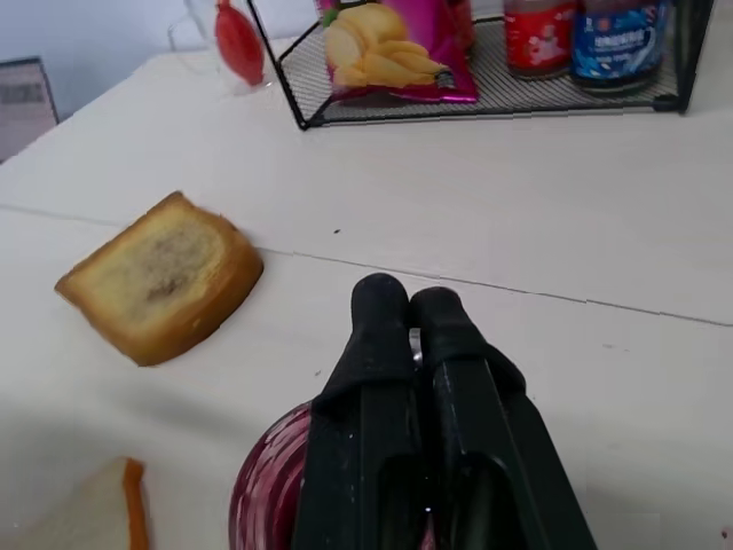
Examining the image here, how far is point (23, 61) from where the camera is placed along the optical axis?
84.9 cm

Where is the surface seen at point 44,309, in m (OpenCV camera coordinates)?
(-0.236, 0.025, 0.333)

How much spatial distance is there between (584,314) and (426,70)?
0.755ft

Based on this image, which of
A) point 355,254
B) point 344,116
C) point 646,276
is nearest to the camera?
point 646,276

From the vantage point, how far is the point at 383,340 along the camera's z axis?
7.4 centimetres

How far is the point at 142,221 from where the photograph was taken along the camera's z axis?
341mm

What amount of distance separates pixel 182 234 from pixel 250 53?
284 millimetres

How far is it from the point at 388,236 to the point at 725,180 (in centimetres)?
18.4

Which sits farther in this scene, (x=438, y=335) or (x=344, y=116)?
(x=344, y=116)

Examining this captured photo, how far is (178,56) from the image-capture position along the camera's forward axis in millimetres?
724

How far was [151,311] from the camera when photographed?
268mm

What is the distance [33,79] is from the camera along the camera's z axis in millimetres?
851

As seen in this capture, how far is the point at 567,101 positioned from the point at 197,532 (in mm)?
343

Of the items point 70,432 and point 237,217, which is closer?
point 70,432

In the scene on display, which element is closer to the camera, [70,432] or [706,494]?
[706,494]

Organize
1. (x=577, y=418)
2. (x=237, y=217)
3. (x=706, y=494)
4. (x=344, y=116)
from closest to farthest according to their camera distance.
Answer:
(x=706, y=494) → (x=577, y=418) → (x=237, y=217) → (x=344, y=116)

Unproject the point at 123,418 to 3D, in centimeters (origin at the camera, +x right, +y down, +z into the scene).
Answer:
(-12.7, 7.6, 24.0)

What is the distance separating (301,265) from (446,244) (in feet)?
0.295

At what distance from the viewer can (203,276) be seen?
0.904 ft

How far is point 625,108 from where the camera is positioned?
300 mm

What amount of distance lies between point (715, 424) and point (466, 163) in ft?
0.673

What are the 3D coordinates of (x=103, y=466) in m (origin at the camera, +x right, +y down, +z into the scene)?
(-0.128, 0.095, 0.223)

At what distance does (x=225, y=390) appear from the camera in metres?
0.234
